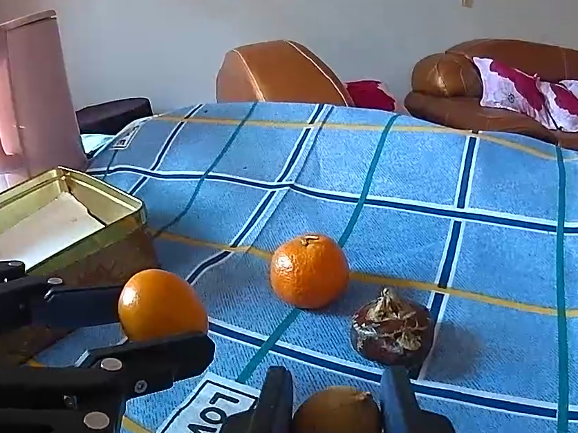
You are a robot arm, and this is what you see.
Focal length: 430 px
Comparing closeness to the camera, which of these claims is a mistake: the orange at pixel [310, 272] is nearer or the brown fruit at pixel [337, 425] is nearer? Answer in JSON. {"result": "the orange is nearer"}
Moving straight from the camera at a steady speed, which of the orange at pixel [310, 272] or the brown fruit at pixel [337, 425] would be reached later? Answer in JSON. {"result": "the orange"}
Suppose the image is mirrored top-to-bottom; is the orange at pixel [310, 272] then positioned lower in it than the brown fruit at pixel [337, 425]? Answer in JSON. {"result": "yes"}
